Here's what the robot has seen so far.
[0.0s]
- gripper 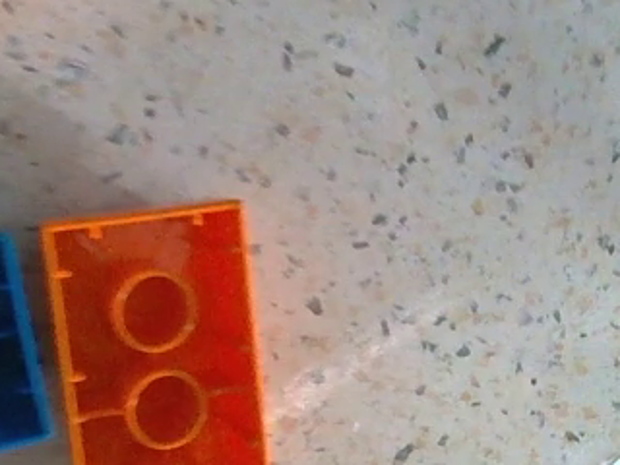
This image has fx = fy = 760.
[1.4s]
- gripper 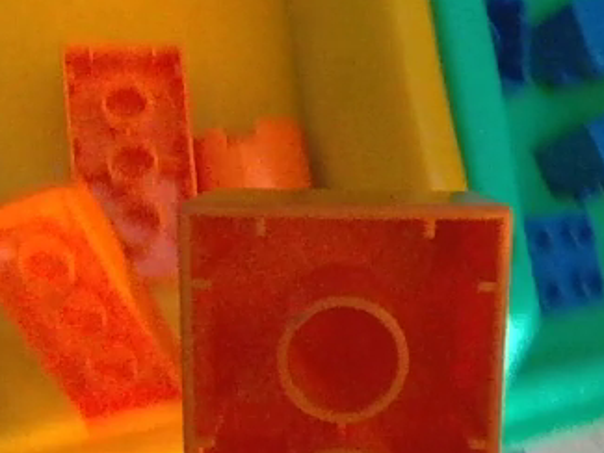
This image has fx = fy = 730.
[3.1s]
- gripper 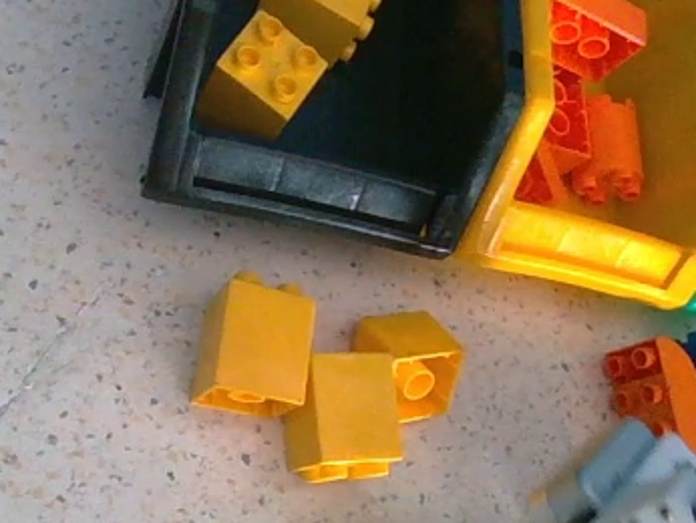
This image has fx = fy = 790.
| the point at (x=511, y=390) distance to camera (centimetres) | 33.5 |
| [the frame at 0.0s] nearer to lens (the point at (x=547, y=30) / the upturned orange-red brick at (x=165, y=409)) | upturned orange-red brick at (x=165, y=409) |
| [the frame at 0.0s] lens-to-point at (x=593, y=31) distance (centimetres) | 17.1 |
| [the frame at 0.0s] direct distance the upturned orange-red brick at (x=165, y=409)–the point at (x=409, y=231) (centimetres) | 6.3 |
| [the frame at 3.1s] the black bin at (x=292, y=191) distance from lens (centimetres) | 28.0 |
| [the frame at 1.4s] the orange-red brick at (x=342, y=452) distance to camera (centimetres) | 7.5 |
